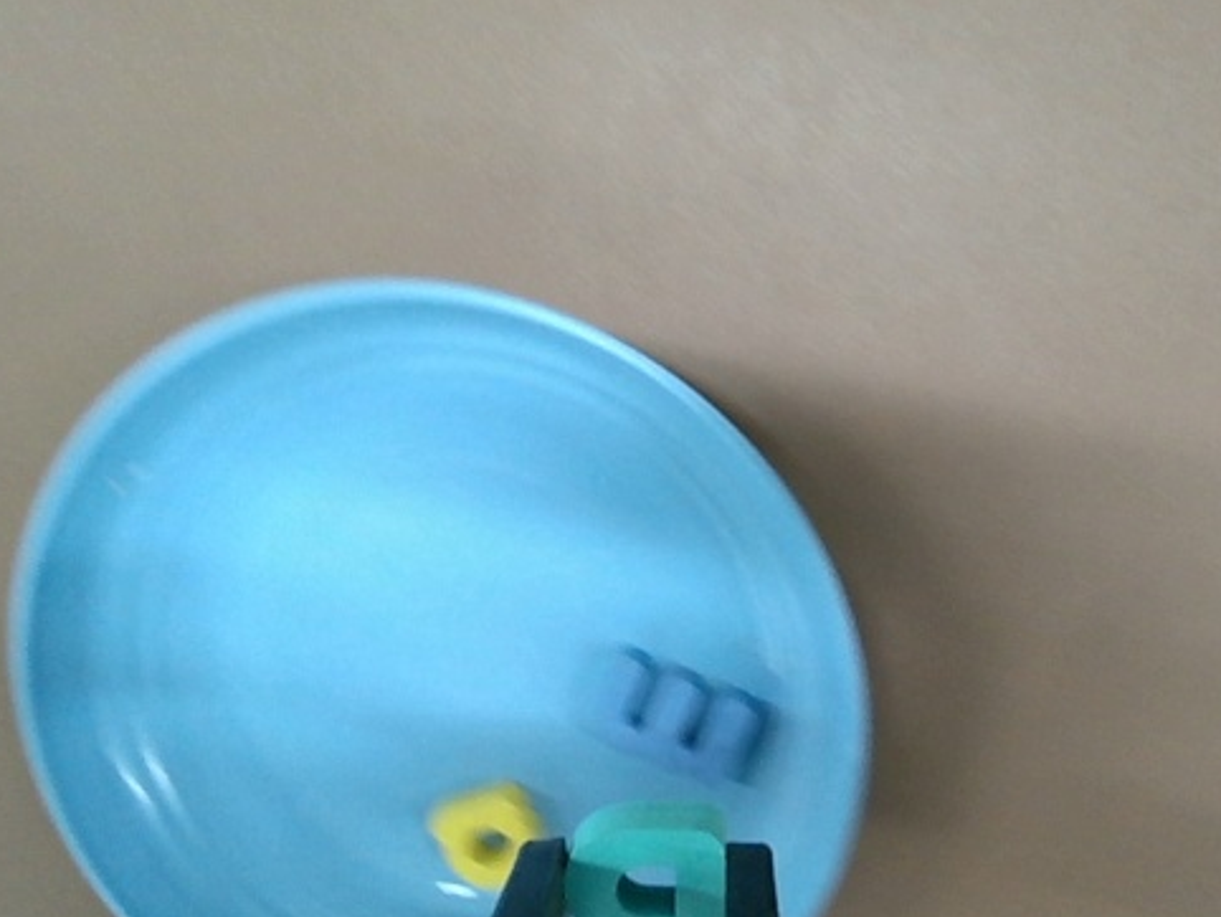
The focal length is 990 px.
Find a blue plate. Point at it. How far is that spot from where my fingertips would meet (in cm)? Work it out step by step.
Where the fingertips would meet: pixel (643, 899), depth ~ 16.4 cm
Blue plate: pixel (343, 543), depth ~ 23.6 cm
Forward = object depth - fingertip depth = 23.6 - 16.4 = 7.2 cm
Right of the fingertips ~ -7.7 cm
Down from the fingertips ~ -5.9 cm
Distance = sqrt(forward**2 + right**2 + down**2) = sqrt(7.2**2 + (-7.7)**2 + (-5.9)**2) = 12.1 cm
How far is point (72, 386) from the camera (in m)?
0.238
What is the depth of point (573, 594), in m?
0.235
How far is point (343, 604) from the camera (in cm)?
24.0
